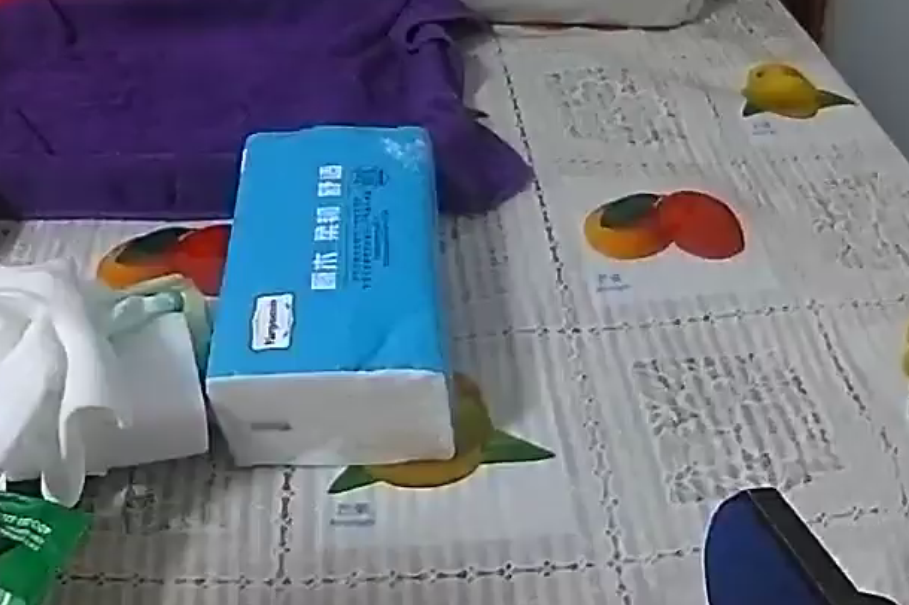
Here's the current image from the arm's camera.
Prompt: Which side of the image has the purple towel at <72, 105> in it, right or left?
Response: Left.

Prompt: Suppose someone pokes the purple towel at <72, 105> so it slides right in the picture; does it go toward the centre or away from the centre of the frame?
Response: Toward the centre.

